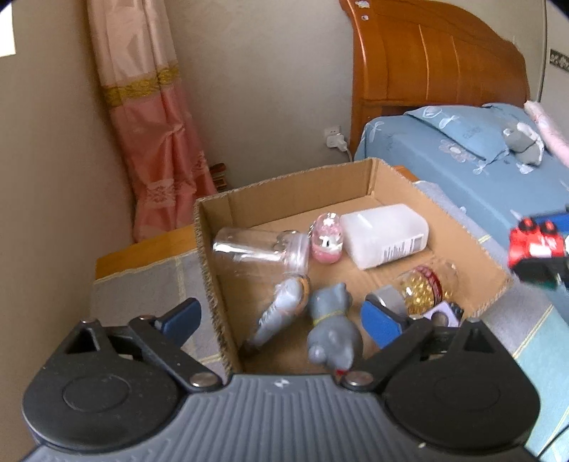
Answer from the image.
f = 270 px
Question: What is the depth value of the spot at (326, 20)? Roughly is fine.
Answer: 81 cm

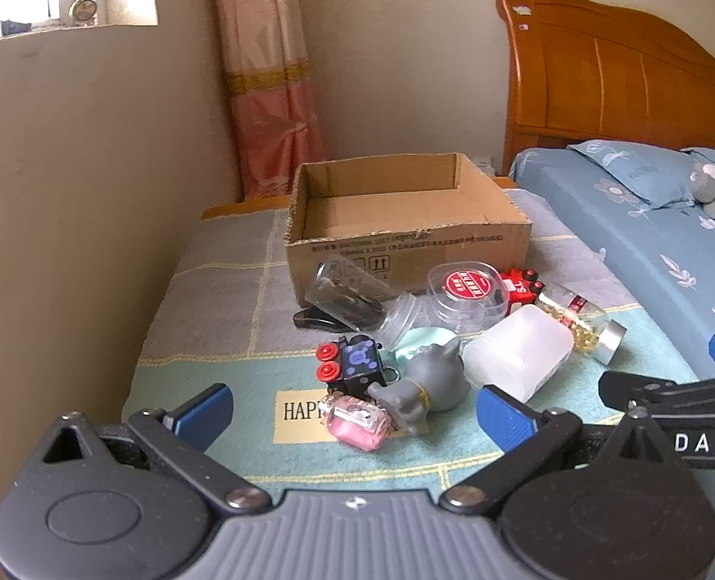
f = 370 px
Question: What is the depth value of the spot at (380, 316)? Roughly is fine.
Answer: 33 cm

